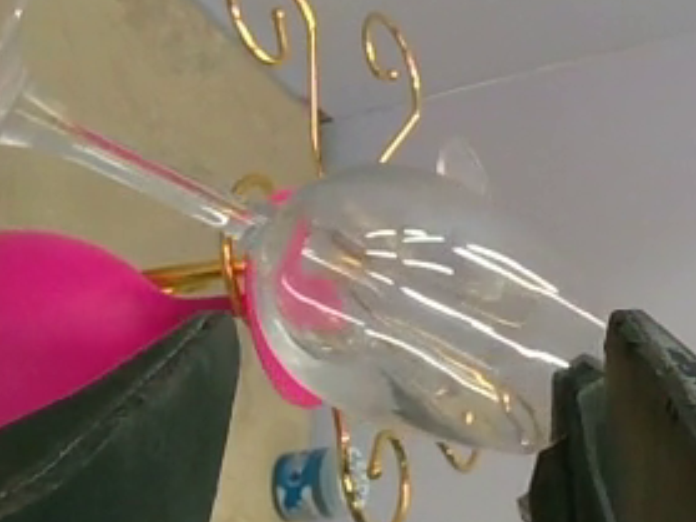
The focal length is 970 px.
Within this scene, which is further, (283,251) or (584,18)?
(584,18)

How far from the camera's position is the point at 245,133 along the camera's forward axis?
100.5 centimetres

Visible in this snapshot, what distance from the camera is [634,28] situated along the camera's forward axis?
1.021 metres

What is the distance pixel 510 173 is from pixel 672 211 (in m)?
0.189

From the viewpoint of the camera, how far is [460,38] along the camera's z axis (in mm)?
1048

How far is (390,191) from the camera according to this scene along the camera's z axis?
0.821ft

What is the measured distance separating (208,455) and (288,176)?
94.1 cm

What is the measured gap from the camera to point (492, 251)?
0.830ft

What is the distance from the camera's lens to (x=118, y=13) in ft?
2.781

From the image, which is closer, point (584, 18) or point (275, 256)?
point (275, 256)

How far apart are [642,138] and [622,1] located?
14.8cm

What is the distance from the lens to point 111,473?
9.8 centimetres

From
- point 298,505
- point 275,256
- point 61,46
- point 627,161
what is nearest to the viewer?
point 275,256

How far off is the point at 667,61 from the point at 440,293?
871mm

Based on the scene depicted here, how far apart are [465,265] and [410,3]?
79.2cm

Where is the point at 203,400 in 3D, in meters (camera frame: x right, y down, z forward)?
(-0.018, 0.018, 0.132)

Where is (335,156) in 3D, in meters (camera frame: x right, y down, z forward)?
(-0.013, -0.129, 1.191)

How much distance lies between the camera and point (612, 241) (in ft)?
3.239

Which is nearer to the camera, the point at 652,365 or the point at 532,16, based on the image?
the point at 652,365

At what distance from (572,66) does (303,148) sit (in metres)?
0.321

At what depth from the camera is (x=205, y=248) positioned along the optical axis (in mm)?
908

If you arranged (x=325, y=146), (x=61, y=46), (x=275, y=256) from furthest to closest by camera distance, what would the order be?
(x=325, y=146), (x=61, y=46), (x=275, y=256)

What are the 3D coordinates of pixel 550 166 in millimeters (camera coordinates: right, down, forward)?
(223, -105, 1050)
